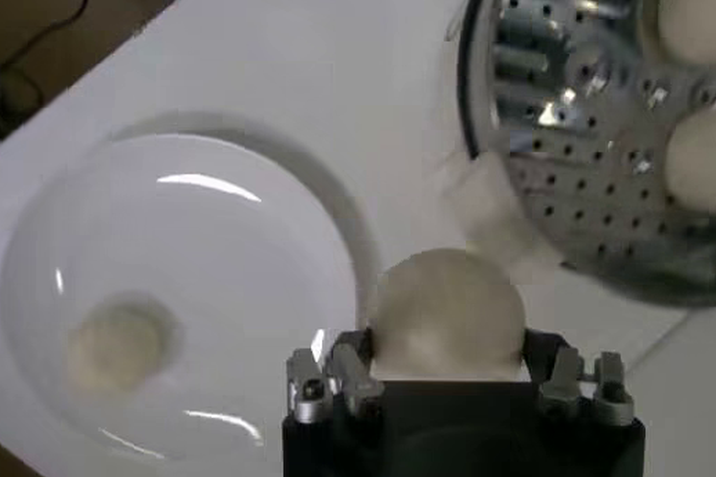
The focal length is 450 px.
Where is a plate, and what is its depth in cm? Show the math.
Pixel: (177, 227)
Opposite edges: (89, 436), (256, 154)
Size in pixels = sqrt((256 - 89)**2 + (436 - 154)**2) = 328 px
Real size ~ 33.0 cm
Depth = focal length * real size / size in pixels = 450 * 33.0 / 328 = 45.3 cm
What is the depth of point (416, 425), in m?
0.141
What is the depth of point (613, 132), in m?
0.342
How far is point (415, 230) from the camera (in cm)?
47.4
